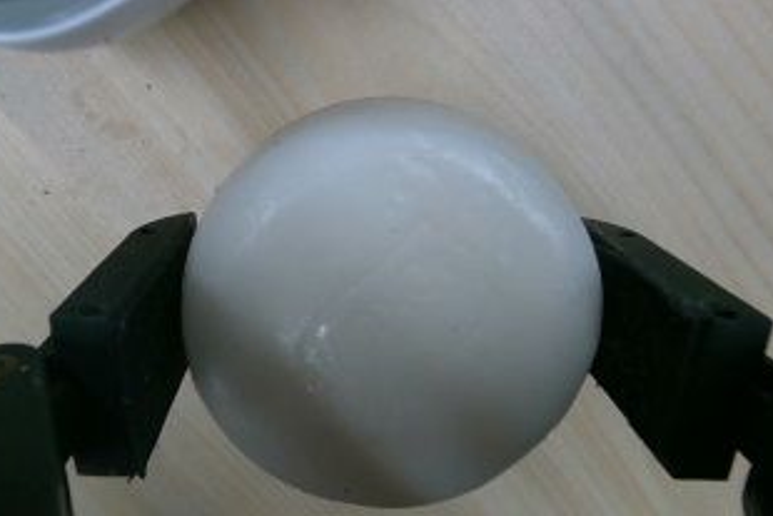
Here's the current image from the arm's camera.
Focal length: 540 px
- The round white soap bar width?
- 6.2cm.
